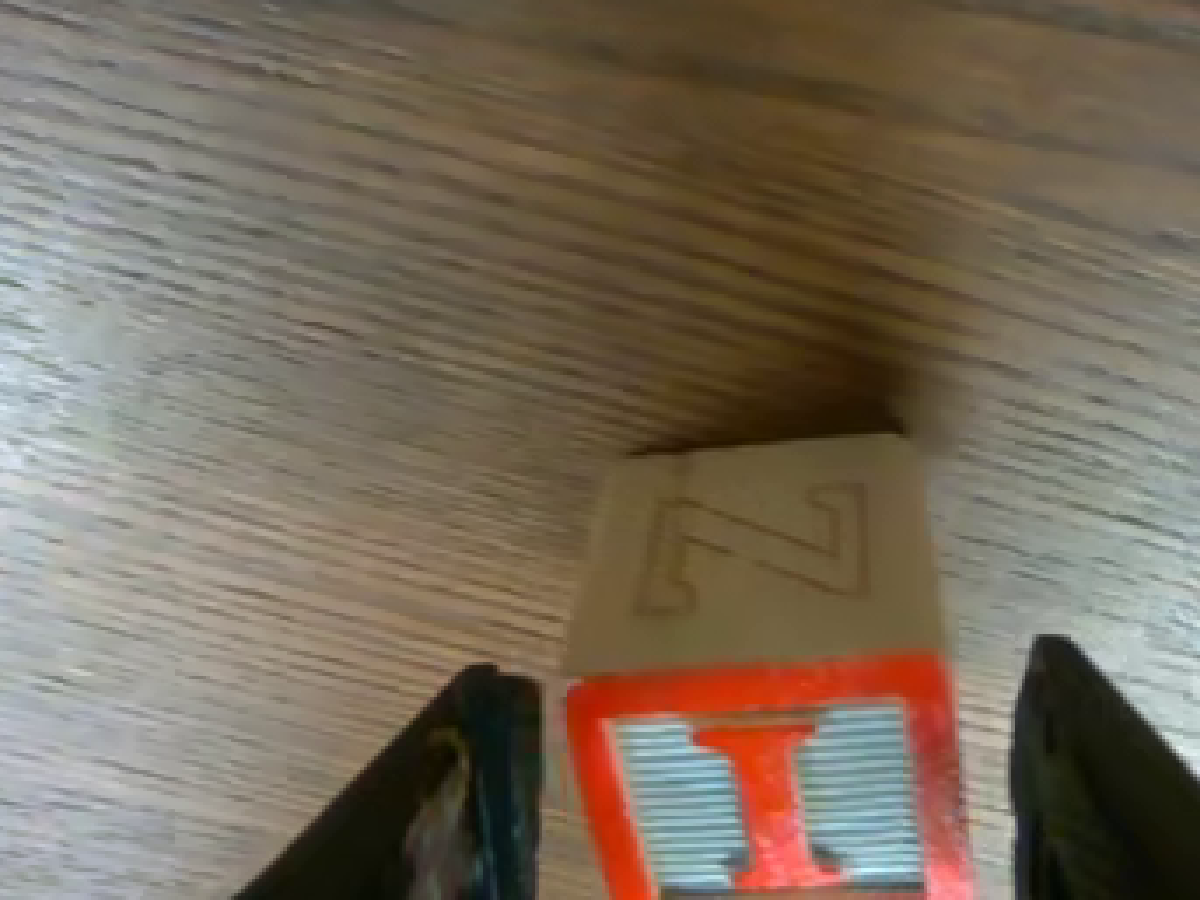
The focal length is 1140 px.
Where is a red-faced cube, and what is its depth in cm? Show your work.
Location: (760, 688)
Edges: (567, 716), (946, 675)
Span in the image = √((946 − 567)² + (716 − 675)²) = 381 px
True span ≈ 2.9 cm
Distance = focal length × true span / span in the image = 1140 × 2.9 / 381 = 8.7 cm
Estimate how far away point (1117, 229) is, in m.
0.10
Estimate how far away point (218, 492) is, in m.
0.12
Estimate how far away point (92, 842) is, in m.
0.14
